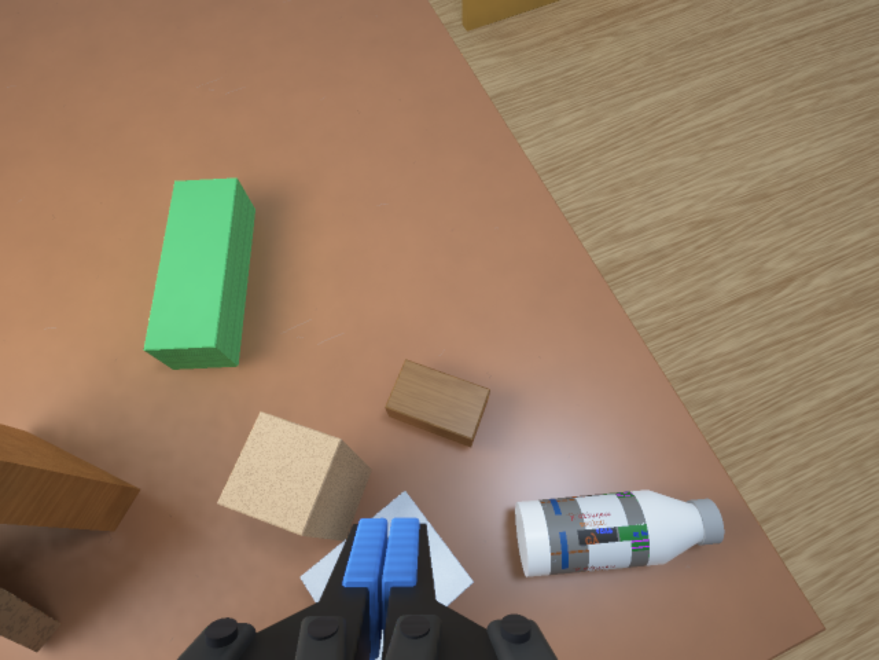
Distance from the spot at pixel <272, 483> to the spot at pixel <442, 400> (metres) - 0.149 meters
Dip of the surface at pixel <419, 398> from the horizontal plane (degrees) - 0 deg
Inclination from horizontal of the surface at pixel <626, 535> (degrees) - 11 deg
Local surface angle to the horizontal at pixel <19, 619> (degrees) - 90 deg
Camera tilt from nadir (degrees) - 23 deg
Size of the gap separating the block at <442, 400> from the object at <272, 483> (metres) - 0.044 meters
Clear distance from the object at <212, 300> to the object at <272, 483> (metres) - 0.099 meters
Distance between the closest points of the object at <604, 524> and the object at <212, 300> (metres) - 0.255 meters
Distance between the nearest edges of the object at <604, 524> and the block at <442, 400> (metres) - 0.053 meters
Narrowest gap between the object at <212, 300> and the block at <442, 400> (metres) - 0.138 meters
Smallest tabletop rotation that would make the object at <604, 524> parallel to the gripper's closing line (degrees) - 4 deg
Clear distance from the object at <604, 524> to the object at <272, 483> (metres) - 0.112 meters
